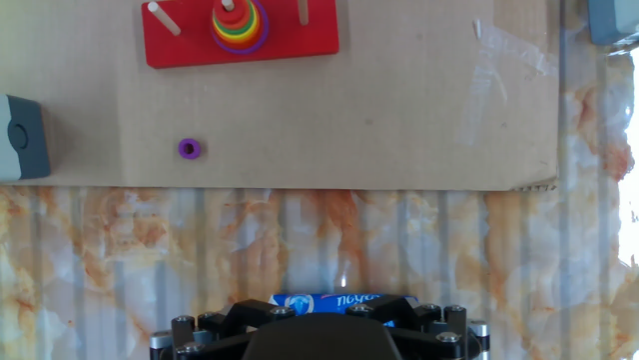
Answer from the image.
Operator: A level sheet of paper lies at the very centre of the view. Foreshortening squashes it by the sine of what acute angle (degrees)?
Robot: 88°
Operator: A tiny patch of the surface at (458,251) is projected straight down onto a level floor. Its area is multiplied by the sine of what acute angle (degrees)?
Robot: 90°
